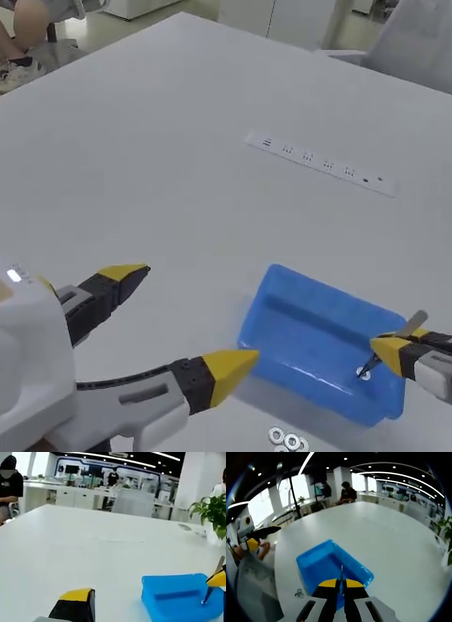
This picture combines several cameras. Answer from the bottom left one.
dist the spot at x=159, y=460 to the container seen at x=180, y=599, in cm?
It's about 512.3 cm.
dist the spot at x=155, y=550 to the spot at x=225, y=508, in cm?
It's about 41.9 cm.
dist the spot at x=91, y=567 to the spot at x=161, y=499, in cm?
It's about 327.2 cm.
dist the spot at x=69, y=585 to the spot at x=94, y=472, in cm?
It's about 528.5 cm.
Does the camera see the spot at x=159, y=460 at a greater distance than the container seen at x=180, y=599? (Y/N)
Y
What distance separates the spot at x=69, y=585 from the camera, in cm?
The depth is 31.6 cm.
